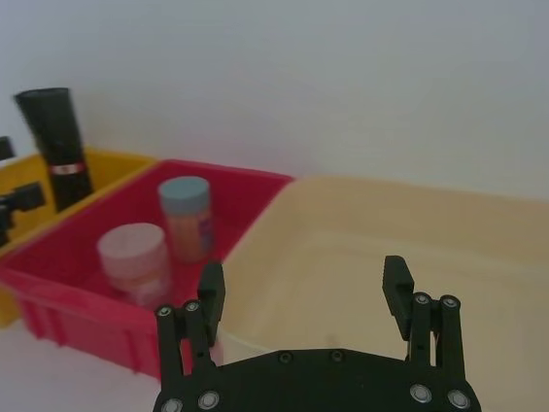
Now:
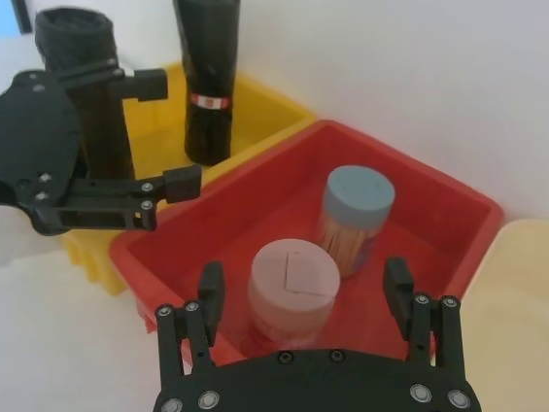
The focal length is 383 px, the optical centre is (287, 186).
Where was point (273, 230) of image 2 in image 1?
hidden
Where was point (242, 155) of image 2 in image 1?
[96, 195]
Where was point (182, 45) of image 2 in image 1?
[30, 131]
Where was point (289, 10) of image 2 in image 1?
[115, 92]
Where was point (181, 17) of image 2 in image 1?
[23, 110]
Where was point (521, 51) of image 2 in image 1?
[264, 77]
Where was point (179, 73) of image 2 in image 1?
[38, 159]
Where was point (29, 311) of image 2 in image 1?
out of view
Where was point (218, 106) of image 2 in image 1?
[73, 170]
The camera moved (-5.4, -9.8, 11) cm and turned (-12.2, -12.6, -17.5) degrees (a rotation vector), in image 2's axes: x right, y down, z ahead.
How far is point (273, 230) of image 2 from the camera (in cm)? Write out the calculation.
Same point in image 1: hidden, so can't triangulate
Depth by eye: about 32.7 cm
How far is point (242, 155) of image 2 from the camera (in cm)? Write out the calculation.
Same point in image 1: (96, 195)
Lens distortion: small
With the camera's turn undone = (96, 195) rotated by (12.2, 12.6, 17.5) degrees = (205, 73)
Parallax in y = 73 - 155 = -82 px
Pixels from centre = 73 - 186 = -113 px
Depth = (focal length * move down - pixels from centre * move ahead) / parallax = (383 * (-9.8) - (-113) * 11) / (-82) = (-3753.4 - (-1243)) / (-82) = -2510.4 / (-82) = 30.6 cm
